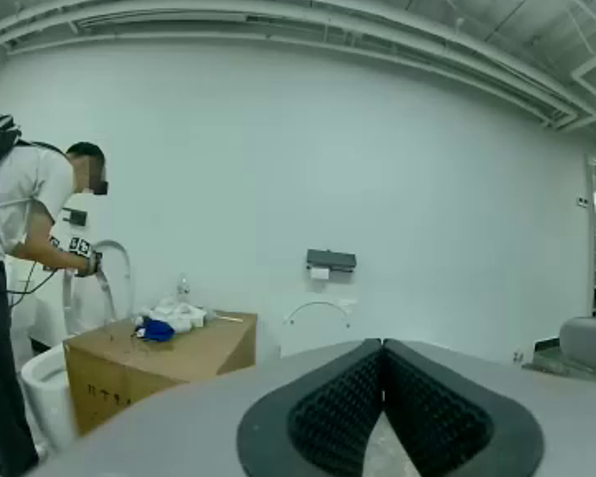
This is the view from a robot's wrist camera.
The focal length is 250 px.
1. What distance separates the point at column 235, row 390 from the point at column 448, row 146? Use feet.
6
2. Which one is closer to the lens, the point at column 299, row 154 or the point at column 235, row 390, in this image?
point at column 235, row 390
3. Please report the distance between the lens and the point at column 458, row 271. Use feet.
5
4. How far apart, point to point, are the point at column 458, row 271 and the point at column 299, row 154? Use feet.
4
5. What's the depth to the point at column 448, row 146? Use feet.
5
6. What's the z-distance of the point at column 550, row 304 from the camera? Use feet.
5
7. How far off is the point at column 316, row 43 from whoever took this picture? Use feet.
5
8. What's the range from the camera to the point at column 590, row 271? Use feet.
5
